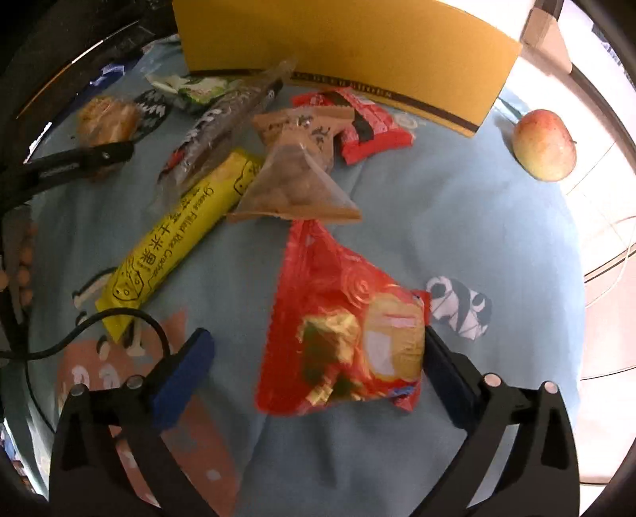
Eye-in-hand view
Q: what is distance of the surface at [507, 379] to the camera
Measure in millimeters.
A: 98 millimeters.
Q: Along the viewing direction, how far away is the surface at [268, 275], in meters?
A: 0.123 meters.
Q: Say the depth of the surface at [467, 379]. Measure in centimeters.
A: 6.2 centimeters.
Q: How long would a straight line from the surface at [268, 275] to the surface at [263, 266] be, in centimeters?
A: 0.6 centimeters.
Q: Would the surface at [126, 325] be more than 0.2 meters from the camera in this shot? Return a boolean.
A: False
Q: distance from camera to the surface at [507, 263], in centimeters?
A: 13.0 centimeters.
